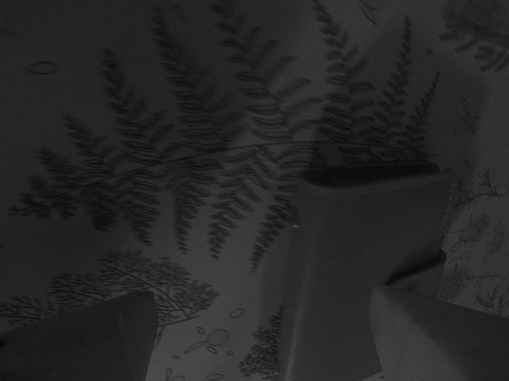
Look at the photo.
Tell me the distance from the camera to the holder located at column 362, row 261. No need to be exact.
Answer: ~12 cm
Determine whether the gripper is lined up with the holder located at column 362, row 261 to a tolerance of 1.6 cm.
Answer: no
